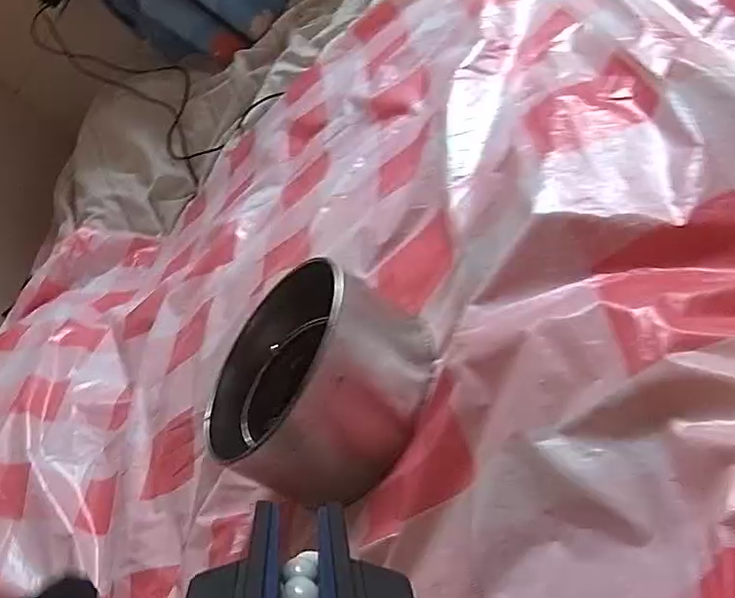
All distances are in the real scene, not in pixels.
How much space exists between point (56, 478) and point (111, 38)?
0.968 metres

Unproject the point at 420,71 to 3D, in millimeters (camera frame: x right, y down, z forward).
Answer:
(43, -174, 436)

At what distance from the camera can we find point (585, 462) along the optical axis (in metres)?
0.141

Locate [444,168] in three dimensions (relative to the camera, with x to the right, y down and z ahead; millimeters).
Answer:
(39, -65, 291)

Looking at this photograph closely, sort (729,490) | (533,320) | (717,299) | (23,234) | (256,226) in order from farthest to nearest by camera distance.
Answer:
(23,234), (256,226), (533,320), (717,299), (729,490)

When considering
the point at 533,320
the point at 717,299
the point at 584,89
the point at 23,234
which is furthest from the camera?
the point at 23,234

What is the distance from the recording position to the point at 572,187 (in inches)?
7.78

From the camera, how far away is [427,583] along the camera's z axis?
163 millimetres

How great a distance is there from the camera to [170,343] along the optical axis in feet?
1.603

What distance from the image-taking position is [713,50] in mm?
186

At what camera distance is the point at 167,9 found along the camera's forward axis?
87.2 cm

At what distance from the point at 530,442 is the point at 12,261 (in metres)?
1.073

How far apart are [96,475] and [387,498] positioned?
0.361 meters

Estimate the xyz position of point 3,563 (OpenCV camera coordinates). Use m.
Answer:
(-0.290, 0.206, 0.381)

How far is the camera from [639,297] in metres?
0.156

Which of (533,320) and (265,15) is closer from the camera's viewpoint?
(533,320)

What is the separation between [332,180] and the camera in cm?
44.1

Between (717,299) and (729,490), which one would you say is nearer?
(729,490)

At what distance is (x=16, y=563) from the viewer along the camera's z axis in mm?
383

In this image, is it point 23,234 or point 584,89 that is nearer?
point 584,89

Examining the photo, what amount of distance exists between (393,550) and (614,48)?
226mm

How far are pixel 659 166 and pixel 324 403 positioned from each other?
0.466 ft

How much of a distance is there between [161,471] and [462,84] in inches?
12.46
